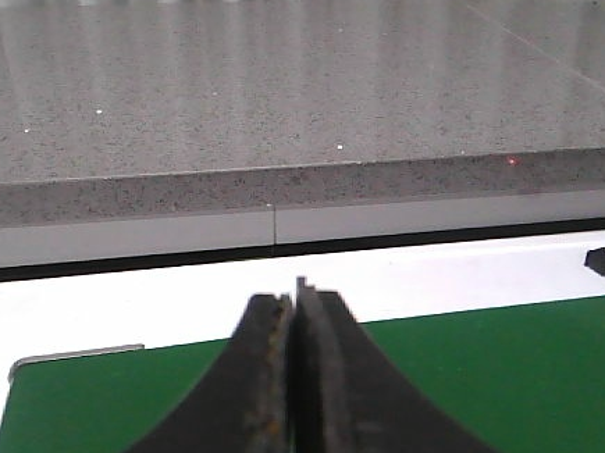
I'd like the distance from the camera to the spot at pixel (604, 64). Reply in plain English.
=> Roughly 32.4 inches.
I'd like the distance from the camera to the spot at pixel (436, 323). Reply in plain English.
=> Roughly 17.8 inches.
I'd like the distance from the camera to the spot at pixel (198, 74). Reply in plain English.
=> Roughly 31.2 inches.
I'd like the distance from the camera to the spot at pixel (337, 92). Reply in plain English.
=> Roughly 29.1 inches.
